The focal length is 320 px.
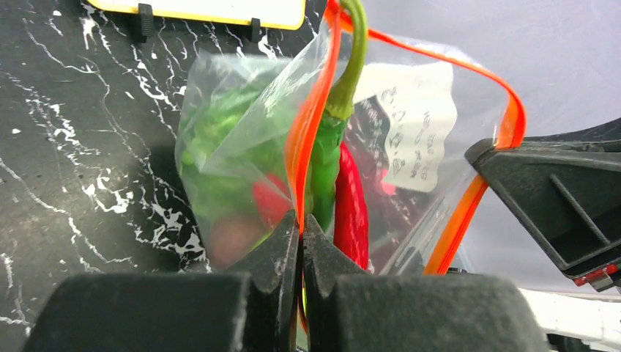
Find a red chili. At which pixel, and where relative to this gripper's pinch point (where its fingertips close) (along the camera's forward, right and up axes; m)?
(352, 209), offset (0.015, 0.027, 0.003)

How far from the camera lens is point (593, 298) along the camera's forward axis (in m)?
0.43

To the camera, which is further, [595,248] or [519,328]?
[595,248]

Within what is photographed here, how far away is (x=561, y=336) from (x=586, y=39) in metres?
0.43

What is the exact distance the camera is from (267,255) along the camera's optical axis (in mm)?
91

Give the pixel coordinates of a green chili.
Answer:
[330, 147]

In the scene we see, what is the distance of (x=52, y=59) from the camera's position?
294 mm

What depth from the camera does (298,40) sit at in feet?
1.73

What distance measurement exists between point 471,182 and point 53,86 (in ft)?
1.17

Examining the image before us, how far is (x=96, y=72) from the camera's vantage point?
317mm

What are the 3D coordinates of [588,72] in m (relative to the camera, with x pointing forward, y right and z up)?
(0.485, 0.440, 0.164)

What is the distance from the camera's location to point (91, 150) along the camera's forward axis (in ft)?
0.99

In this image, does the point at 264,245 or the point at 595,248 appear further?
the point at 595,248

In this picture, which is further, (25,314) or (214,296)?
(25,314)

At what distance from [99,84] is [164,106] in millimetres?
65

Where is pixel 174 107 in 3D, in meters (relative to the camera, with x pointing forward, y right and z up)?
(0.364, -0.150, 0.083)

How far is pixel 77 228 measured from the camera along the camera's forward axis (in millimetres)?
282

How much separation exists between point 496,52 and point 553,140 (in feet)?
1.56

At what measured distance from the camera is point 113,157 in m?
0.31
